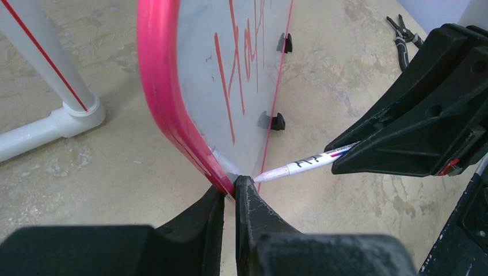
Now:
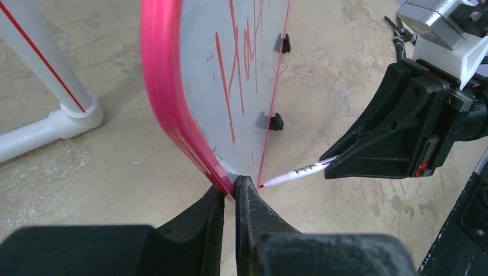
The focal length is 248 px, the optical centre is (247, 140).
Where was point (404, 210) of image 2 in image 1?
[405, 210]
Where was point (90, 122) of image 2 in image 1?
[92, 120]
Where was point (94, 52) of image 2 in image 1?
[96, 51]
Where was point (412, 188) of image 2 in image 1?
[414, 189]
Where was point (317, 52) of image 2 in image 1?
[319, 52]
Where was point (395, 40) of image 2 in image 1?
[397, 40]
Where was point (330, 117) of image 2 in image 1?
[331, 117]
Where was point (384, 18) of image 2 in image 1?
[386, 18]
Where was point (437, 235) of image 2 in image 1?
[438, 236]
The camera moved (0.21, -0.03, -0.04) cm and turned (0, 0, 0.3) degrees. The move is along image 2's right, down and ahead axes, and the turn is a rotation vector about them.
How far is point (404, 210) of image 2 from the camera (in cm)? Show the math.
Same point in image 1: (405, 210)
Lens distortion: small
Corrected for the turn = (405, 210) rotated by (0, 0, -0.3) degrees = (405, 209)
Parallax in x = 405 - 404 = 1 px, too small to triangulate
Estimated depth: about 40.0 cm
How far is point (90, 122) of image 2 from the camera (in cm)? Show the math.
Same point in image 1: (92, 120)
Lens distortion: small
Corrected for the turn = (92, 120) rotated by (0, 0, -0.3) degrees = (92, 121)
Parallax in x = 92 - 90 = 2 px, too small to triangulate
Estimated depth: about 27.5 cm
